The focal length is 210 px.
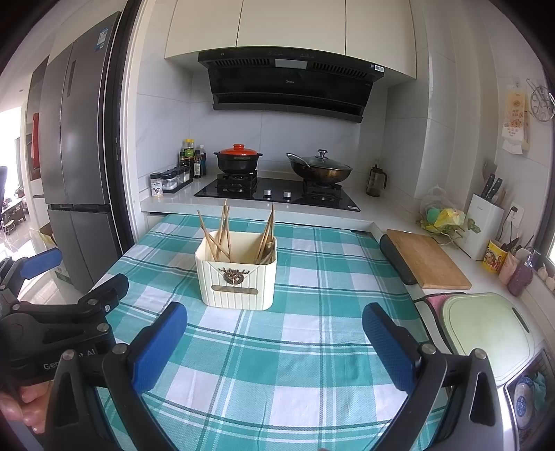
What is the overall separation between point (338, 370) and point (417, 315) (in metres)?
0.278

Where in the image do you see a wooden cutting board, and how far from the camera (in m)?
(428, 260), 0.519 m

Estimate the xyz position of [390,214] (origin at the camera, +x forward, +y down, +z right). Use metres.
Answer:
(0.902, -0.119, 0.555)

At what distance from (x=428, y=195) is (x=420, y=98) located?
0.476 m

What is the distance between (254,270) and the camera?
0.391 m

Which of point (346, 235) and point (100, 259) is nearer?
point (346, 235)

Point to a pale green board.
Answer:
[493, 328]

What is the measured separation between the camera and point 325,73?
826 millimetres

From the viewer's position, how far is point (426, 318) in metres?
0.382

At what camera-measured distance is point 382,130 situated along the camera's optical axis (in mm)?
1110

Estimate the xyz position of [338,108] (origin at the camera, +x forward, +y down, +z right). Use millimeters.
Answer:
(1004, -746, 365)

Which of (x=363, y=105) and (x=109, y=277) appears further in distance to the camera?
(x=363, y=105)

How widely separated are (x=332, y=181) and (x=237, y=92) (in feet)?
2.358

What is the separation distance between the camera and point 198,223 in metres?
0.785

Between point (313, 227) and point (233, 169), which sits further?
point (233, 169)

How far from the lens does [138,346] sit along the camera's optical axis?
0.069m

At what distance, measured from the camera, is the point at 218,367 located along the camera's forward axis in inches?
12.40

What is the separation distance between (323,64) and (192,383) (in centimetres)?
121.2

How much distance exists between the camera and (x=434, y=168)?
74.2cm
